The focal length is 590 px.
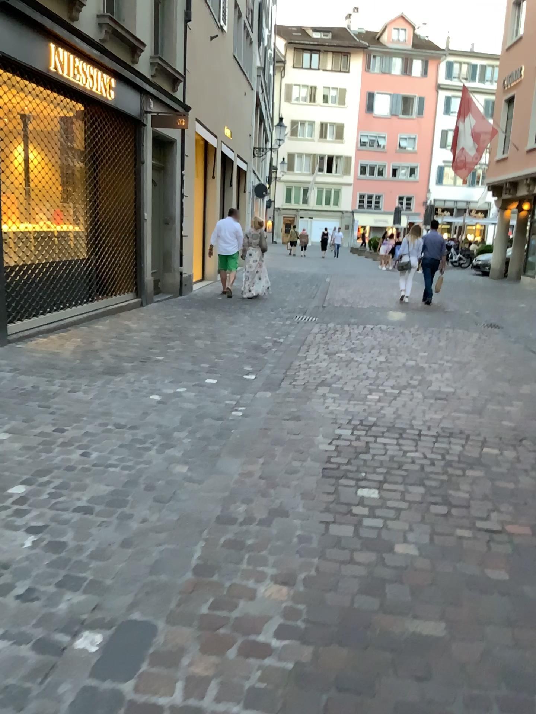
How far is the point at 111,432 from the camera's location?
366 cm

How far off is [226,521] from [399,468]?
3.70 feet

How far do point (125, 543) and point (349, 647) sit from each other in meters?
1.02

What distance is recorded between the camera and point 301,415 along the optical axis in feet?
13.9

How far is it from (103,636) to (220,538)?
72 centimetres

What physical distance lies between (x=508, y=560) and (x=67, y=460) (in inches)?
87.6

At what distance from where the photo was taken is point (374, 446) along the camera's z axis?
3.65 m

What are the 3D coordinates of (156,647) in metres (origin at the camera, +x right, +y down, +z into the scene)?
(-0.34, 0.92, 1.84)

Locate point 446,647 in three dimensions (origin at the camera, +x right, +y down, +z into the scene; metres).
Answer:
(0.57, 0.94, 1.88)

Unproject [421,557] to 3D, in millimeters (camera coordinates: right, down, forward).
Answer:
(625, 844, 2398)

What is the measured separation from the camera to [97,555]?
2336 millimetres

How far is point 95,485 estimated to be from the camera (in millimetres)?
2941

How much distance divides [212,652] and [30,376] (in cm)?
329

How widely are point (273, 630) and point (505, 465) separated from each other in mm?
1989

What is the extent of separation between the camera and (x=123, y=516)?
8.73ft

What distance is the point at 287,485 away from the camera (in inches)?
121

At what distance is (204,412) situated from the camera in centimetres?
421

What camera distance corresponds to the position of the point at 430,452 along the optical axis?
357 cm
